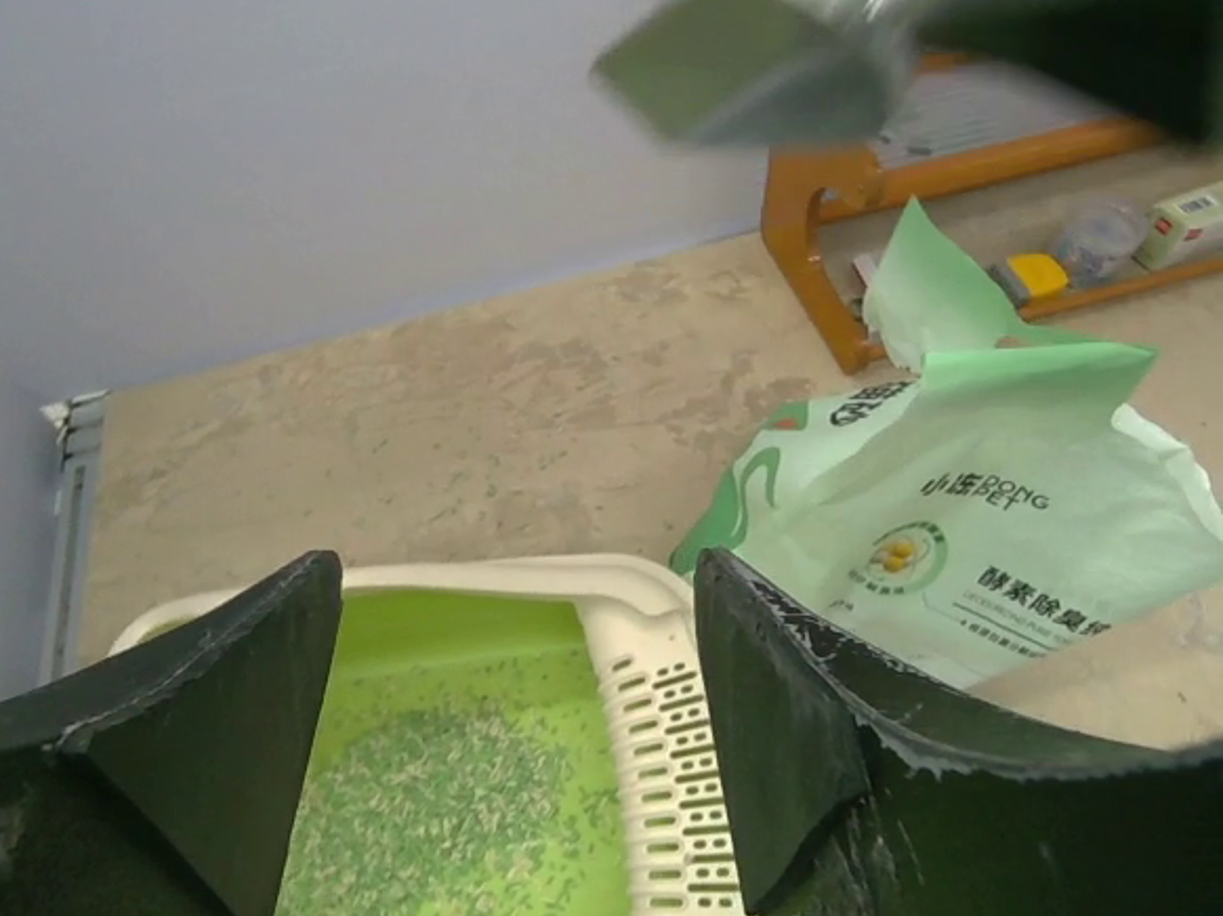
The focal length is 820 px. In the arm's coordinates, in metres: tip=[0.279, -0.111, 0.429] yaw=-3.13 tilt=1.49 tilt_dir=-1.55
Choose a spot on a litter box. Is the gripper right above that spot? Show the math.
Litter box: pixel (515, 769)
Where the gripper would land: (622, 899)
Error right in the picture ≈ -0.064 m
Error up in the picture ≈ 0.074 m
Picture right, in the arm's axes = (cos(yaw), sin(yaw)) = (cos(-3.13), sin(-3.13)) = (-1.000, -0.012)
Picture up, in the arm's axes = (-sin(yaw), cos(yaw)) = (0.012, -1.000)
Move = error right × picture right + error up × picture up = -0.064 × (-1.000, -0.012) + 0.074 × (0.012, -1.000) = (0.065, -0.073) m
New position = tip + move = (0.279, -0.111) + (0.065, -0.073) = (0.344, -0.184) m
Distance to move = √(0.065² + (-0.073)²) = 0.098 m
Lined up (within 0.02 m)? 0.098 ≥ 0.02, so no
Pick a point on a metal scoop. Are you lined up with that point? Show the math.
Metal scoop: pixel (786, 45)
Where the gripper would land: (622, 899)
Error right in the picture ≈ 0.079 m
Error up in the picture ≈ 0.176 m
Picture right, in the arm's axes = (cos(yaw), sin(yaw)) = (cos(-3.13), sin(-3.13)) = (-1.000, -0.012)
Picture up, in the arm's axes = (-sin(yaw), cos(yaw)) = (0.012, -1.000)
Move = error right × picture right + error up × picture up = 0.079 × (-1.000, -0.012) + 0.176 × (0.012, -1.000) = (-0.077, -0.177) m
New position = tip + move = (0.279, -0.111) + (-0.077, -0.177) = (0.202, -0.288) m
Distance to move = √((-0.077)² + (-0.177)²) = 0.193 m
Lined up (within 0.02 m)? 0.193 ≥ 0.02, so no
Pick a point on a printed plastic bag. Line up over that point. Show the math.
Printed plastic bag: pixel (982, 511)
Where the gripper would land: (622, 899)
Error right in the picture ≈ 0.182 m
Error up in the picture ≈ 0.126 m
Picture right, in the arm's axes = (cos(yaw), sin(yaw)) = (cos(-3.13), sin(-3.13)) = (-1.000, -0.012)
Picture up, in the arm's axes = (-sin(yaw), cos(yaw)) = (0.012, -1.000)
Move = error right × picture right + error up × picture up = 0.182 × (-1.000, -0.012) + 0.126 × (0.012, -1.000) = (-0.180, -0.128) m
New position = tip + move = (0.279, -0.111) + (-0.180, -0.128) = (0.099, -0.239) m
Distance to move = √((-0.180)² + (-0.128)²) = 0.221 m
Lined up before moving (within 0.02 m)? 0.221 ≥ 0.02, so no
